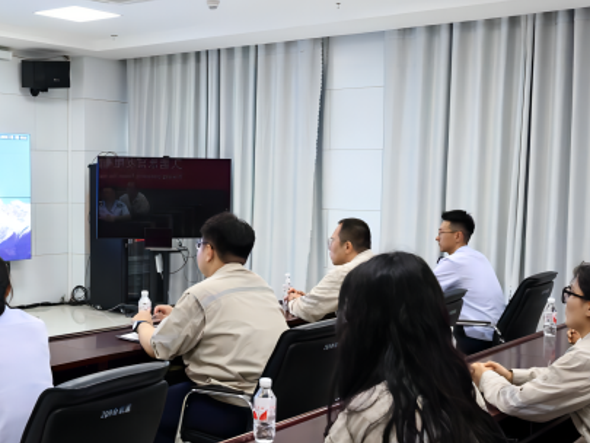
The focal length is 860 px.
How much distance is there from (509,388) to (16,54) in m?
7.25

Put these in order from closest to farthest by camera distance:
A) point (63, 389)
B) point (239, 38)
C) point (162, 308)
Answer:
point (63, 389) → point (162, 308) → point (239, 38)

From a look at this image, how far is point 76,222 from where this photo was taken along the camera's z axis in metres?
9.22

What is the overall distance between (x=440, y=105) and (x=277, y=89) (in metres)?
1.68

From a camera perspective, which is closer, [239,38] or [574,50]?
[574,50]

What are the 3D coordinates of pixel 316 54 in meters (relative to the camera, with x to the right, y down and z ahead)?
(0.19, -1.54, 8.12)

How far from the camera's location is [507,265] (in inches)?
279

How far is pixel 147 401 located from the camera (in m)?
2.40

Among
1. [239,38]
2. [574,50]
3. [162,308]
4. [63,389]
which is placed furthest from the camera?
[239,38]

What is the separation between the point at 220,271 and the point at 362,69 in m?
4.79

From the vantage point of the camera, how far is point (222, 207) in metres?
8.48

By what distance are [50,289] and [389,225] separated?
3.86m

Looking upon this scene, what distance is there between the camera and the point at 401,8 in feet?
23.1

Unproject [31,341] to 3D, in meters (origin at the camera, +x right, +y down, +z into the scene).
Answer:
(-0.81, 0.37, 2.56)

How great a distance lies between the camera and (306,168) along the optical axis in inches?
321

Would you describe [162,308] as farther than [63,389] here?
Yes

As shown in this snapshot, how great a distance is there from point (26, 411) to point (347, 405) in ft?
3.97

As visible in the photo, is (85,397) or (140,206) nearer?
(85,397)

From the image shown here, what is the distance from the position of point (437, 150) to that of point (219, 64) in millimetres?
2566

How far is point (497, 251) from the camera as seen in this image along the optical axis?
7.21 metres

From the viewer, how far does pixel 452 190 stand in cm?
737

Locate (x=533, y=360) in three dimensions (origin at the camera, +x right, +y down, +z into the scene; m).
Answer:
(1.00, 0.59, 3.74)

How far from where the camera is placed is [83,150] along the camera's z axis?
358 inches
